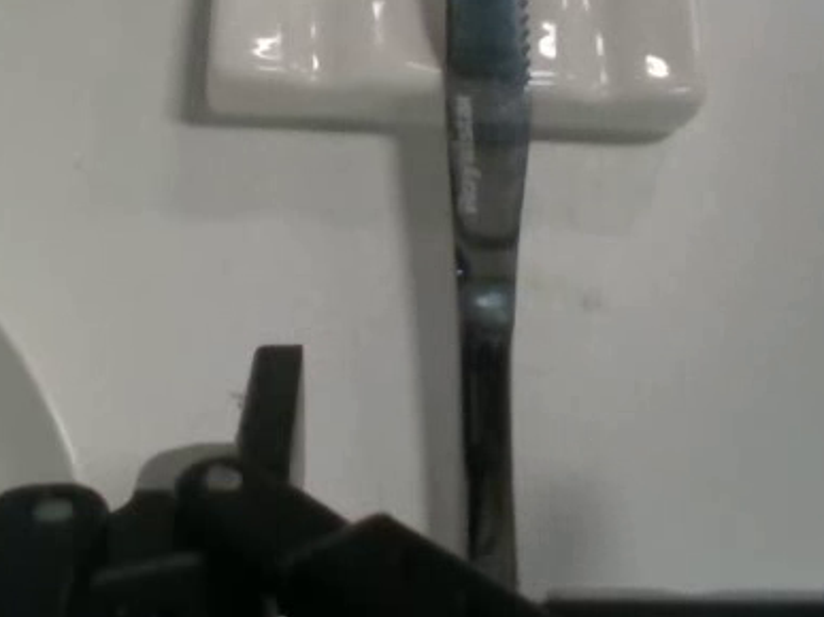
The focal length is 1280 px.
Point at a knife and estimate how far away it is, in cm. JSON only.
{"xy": [484, 9], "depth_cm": 26.3}
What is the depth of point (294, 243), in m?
0.272
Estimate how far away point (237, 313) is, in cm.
26.7
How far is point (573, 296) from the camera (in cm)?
27.8
